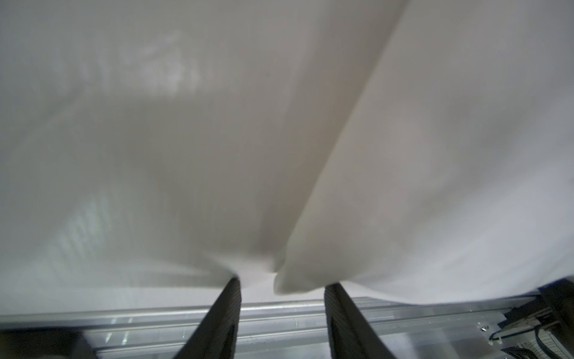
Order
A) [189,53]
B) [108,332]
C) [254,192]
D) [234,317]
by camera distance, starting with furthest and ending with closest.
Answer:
[108,332]
[234,317]
[254,192]
[189,53]

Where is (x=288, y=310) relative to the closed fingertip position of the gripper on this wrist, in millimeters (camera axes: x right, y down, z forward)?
(3, 29, 30)

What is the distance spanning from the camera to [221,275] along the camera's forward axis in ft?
0.29

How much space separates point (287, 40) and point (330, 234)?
65 millimetres

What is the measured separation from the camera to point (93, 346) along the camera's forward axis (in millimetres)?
112

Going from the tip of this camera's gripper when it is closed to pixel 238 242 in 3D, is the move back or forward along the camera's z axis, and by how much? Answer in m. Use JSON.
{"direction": "back", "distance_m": 0.019}

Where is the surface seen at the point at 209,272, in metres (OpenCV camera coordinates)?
(-0.031, 0.039, 0.085)

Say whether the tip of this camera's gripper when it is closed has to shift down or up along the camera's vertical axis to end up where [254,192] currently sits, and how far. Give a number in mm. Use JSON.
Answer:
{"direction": "up", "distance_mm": 45}

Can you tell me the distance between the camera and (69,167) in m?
0.05

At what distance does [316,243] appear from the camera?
0.08m

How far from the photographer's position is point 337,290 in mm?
84

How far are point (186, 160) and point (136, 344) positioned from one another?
0.438ft

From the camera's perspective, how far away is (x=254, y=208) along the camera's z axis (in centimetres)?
6.6

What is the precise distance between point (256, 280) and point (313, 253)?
1.22 inches

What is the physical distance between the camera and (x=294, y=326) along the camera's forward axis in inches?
5.62

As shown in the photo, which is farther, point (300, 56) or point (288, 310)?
point (288, 310)

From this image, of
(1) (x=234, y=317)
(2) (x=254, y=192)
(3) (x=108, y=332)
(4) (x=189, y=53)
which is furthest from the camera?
(3) (x=108, y=332)

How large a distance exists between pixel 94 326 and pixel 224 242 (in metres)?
0.09

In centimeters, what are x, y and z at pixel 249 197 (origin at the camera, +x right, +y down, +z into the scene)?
(-1.1, 0.6, 6.3)

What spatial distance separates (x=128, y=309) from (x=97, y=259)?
0.04 m

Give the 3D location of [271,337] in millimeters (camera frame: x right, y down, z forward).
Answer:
(-9, 113, 149)

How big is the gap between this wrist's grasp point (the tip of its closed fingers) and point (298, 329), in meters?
0.08

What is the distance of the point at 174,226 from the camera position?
65 mm

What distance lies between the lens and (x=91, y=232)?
0.06 m

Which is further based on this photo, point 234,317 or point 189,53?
point 234,317

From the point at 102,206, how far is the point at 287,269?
0.07 m

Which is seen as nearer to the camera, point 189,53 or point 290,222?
point 189,53
